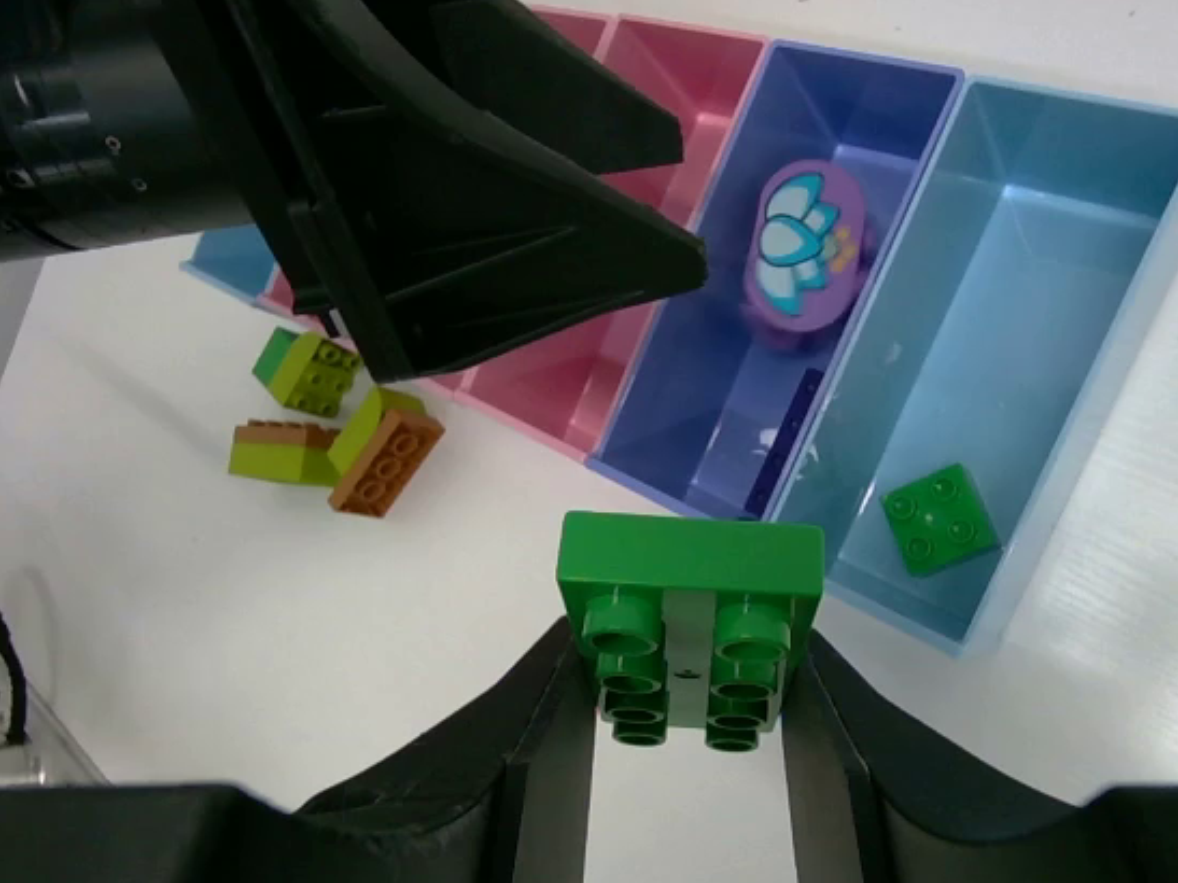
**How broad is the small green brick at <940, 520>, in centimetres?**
A gripper closing on the small green brick at <940, 520> needs an opening of about 3.3 centimetres.

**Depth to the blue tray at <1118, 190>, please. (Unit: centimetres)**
The blue tray at <1118, 190> sits 28.8 centimetres from the camera.

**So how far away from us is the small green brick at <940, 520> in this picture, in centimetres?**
The image puts the small green brick at <940, 520> at a depth of 30.1 centimetres.

